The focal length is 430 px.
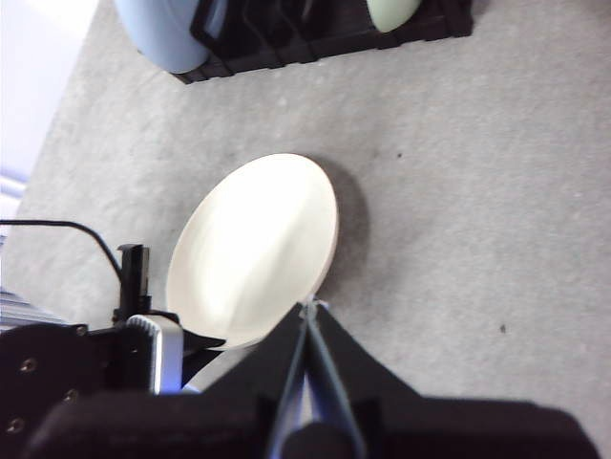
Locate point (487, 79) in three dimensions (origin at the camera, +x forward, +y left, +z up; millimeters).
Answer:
(354, -143, 121)

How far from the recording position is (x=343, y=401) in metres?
0.08

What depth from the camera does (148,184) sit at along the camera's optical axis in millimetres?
600

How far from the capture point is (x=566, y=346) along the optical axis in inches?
10.73

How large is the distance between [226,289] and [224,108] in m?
0.24

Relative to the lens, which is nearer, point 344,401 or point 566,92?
point 344,401

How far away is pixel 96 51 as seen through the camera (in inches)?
33.10

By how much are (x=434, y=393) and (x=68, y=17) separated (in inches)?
38.38

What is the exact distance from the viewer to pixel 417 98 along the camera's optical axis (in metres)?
0.39

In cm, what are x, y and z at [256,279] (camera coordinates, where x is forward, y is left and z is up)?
(43.6, 5.8, -5.2)

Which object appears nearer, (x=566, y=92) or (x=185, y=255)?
(x=566, y=92)

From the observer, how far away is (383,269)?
0.36 m

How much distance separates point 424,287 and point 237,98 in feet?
1.13

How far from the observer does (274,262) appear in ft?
1.41

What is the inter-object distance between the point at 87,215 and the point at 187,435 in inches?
27.74

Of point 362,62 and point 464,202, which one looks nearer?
point 464,202

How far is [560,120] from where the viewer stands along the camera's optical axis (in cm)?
31.2

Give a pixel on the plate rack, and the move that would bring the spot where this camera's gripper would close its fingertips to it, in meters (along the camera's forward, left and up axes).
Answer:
[315, 43], offset (0.320, -0.003, 0.220)
